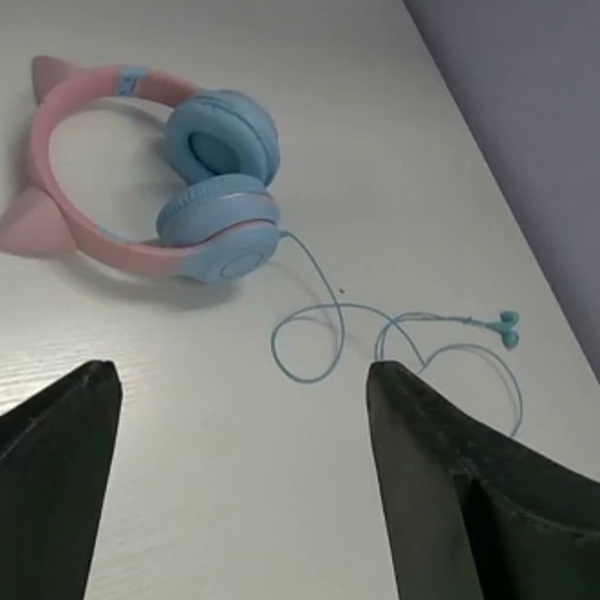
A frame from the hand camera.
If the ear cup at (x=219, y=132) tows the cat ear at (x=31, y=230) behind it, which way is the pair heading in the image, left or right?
Right.
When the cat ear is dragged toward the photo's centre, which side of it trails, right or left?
Left.
